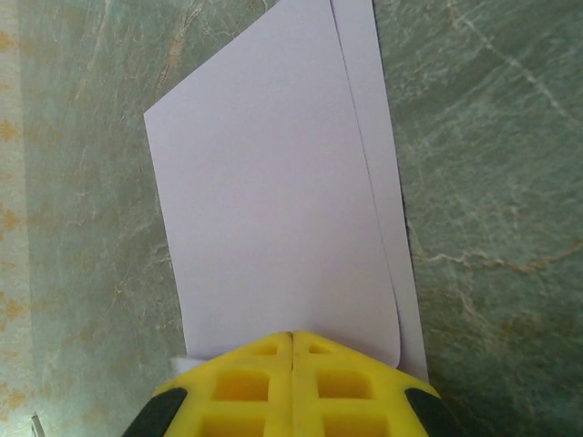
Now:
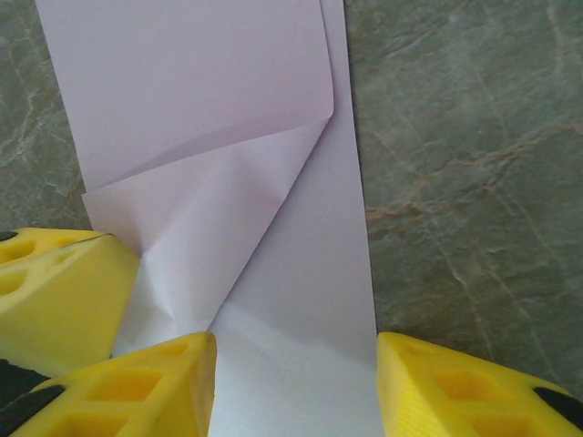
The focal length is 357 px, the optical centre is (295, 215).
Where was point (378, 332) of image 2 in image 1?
moved
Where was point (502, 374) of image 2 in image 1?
on the gripper
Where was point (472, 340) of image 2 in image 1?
moved
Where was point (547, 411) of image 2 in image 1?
on the gripper
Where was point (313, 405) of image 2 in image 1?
out of view
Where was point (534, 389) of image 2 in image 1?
on the gripper
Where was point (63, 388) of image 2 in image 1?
on the gripper
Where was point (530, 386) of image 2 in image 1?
on the gripper
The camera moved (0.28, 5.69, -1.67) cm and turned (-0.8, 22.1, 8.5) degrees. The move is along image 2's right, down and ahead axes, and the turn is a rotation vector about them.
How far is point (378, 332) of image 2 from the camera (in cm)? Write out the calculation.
Same point in image 1: it moved, so can't triangulate
Depth ~ 9.3 cm
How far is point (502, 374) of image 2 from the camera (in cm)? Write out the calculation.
Same point in image 1: it moves with the camera, so can't triangulate
Depth ~ 6.8 cm
